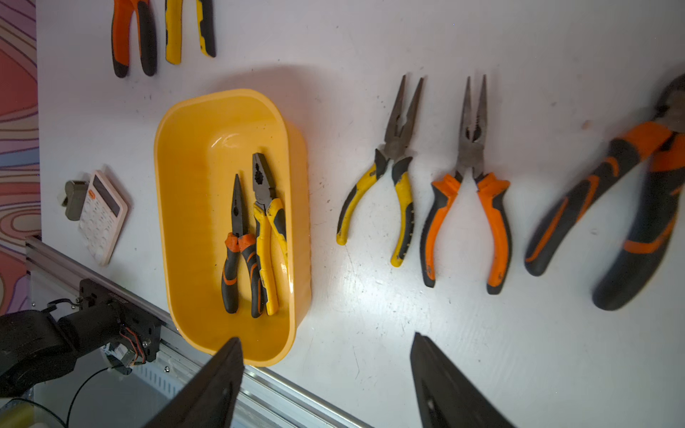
The gap from the gripper tips to the orange-and-black pliers near [612, 297] is around 22.4 centimetres.
Depth-wise, along the approach, the yellow-handled pliers near [398, 134] lies in front of the fingers by 17.4 centimetres.
The side of the gripper that the yellow-handled pliers near [398, 134] is on is the right.
